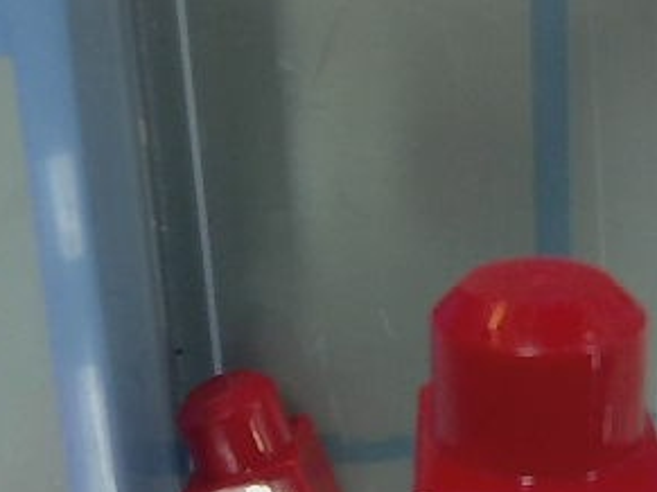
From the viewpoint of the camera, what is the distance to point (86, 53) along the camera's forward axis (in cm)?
25.5

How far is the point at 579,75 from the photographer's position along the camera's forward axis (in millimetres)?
270

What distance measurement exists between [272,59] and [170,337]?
79 mm

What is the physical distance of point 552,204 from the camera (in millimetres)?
277

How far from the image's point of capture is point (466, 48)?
0.886 ft

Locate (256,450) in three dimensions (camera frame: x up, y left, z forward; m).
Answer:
(-0.050, 0.017, 0.262)

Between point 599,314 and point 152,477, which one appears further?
point 152,477

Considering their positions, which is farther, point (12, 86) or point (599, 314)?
point (12, 86)

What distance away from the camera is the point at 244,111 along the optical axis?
276mm

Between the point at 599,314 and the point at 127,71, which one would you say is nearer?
the point at 599,314

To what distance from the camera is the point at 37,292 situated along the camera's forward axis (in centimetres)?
21.9

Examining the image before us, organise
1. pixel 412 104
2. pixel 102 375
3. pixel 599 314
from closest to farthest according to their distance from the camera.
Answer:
1. pixel 599 314
2. pixel 102 375
3. pixel 412 104

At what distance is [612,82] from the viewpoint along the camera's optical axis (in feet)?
0.885

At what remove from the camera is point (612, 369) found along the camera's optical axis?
119 mm

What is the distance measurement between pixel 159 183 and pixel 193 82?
2.8 centimetres

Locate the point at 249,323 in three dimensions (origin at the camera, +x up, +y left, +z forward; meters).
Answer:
(-0.021, 0.021, 0.288)

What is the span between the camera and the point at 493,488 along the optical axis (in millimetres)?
120

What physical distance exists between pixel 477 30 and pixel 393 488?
0.425ft

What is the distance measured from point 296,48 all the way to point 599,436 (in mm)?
174

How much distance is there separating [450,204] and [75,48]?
0.101m

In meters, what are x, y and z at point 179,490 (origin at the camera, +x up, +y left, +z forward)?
(-0.067, 0.040, 0.294)

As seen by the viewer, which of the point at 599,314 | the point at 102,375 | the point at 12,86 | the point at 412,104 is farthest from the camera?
the point at 412,104

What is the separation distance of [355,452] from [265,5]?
0.124 meters
